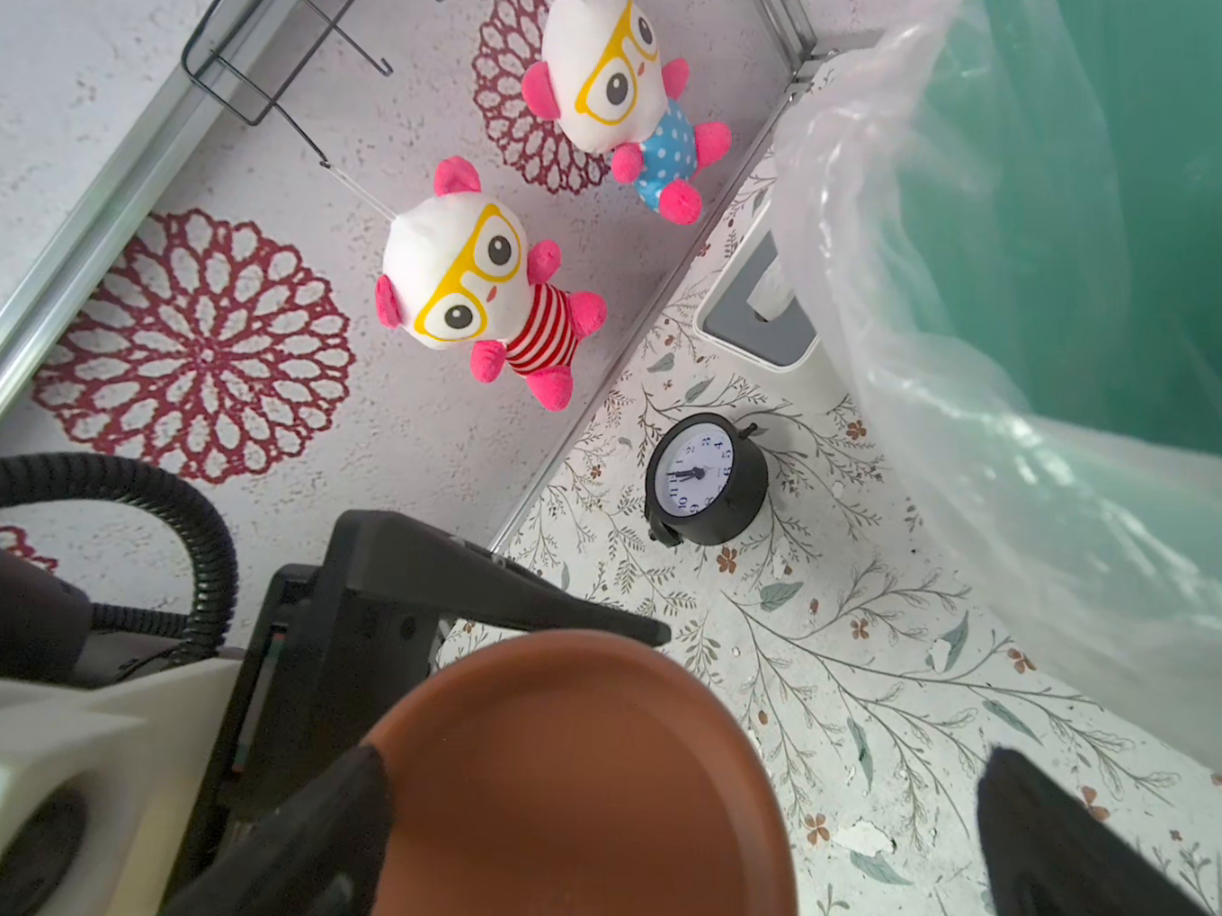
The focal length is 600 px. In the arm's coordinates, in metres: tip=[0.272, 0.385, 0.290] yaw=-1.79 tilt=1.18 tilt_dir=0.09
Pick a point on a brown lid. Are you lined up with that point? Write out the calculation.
Brown lid: at (587, 849)
Where the gripper would land if lowered vertically: (710, 792)
Offset right in the image: about -0.018 m
Offset up in the image: about -0.008 m
Image right, in the arm's axes = (cos(yaw), sin(yaw)) = (cos(-1.79), sin(-1.79)) = (-0.217, -0.976)
Image up, in the arm's axes = (-sin(yaw), cos(yaw)) = (0.976, -0.217)
Move = offset right * image right + offset up * image up = -0.018 * (-0.217, -0.976) + (-0.008) * (0.976, -0.217) = (-0.004, 0.019) m
Target = tip + move = (0.272, 0.385) + (-0.004, 0.019) = (0.268, 0.404) m
Distance to move = sqrt((-0.004)^2 + 0.019^2) = 0.019 m
Lined up (within 0.02 m)? 0.019 < 0.02, so yes
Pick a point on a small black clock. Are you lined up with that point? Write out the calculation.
Small black clock: at (707, 479)
Where the gripper would land if lowered vertically: (710, 792)
Offset right in the image: about -0.147 m
Offset up in the image: about 0.219 m
Image right, in the arm's axes = (cos(yaw), sin(yaw)) = (cos(-1.79), sin(-1.79)) = (-0.217, -0.976)
Image up, in the arm's axes = (-sin(yaw), cos(yaw)) = (0.976, -0.217)
Move = offset right * image right + offset up * image up = -0.147 * (-0.217, -0.976) + 0.219 * (0.976, -0.217) = (0.246, 0.096) m
Target = tip + move = (0.272, 0.385) + (0.246, 0.096) = (0.518, 0.481) m
Distance to move = sqrt(0.246^2 + 0.096^2) = 0.264 m
Lined up (within 0.02 m)? 0.264 >= 0.02, so no
